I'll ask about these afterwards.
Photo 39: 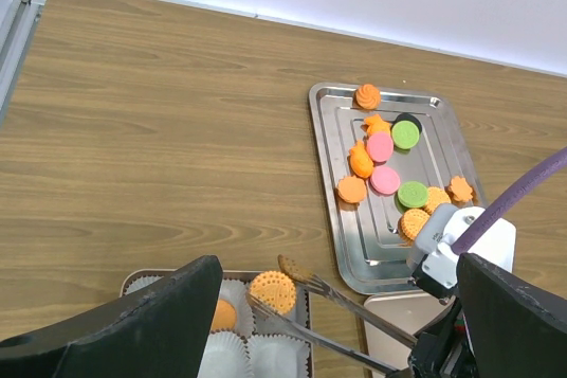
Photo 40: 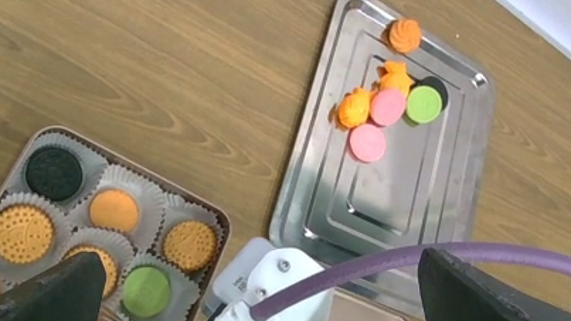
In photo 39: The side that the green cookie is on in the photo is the right.
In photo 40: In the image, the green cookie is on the left.
